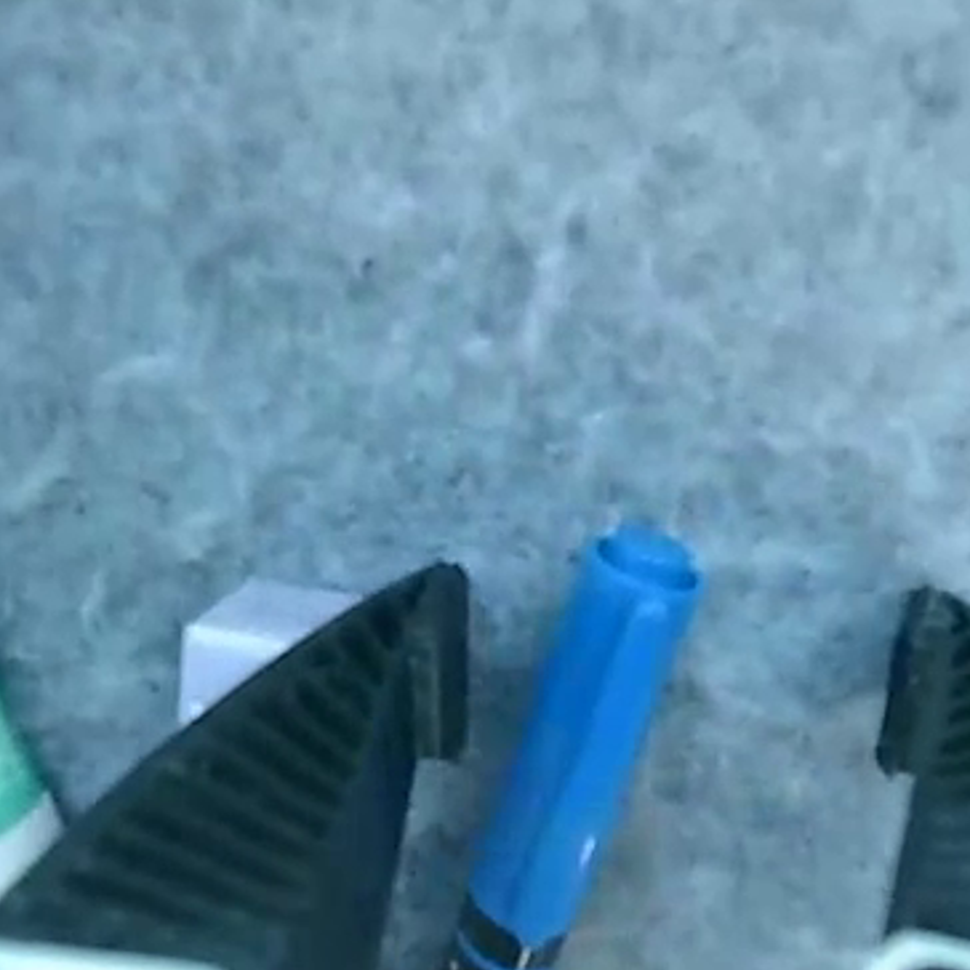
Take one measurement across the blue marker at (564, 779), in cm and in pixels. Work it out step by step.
Physical size ≈ 1.2 cm
Edge pixels: (510, 759), (622, 802)
Apparent size = √((622 − 510)² + (802 − 759)²) = 120 px
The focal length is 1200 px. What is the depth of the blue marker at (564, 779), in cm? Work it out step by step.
Distance from the camera = focal length × physical size / apparent size = 1200 × 1.2 / 120 = 12.0 cm
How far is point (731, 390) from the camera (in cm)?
11.5
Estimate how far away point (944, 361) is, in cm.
11.2
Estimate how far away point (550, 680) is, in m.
0.116
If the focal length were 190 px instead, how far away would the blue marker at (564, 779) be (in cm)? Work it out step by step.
Distance from the camera = focal length × physical size / apparent size = 190 × 1.2 / 120 = 1.9 cm
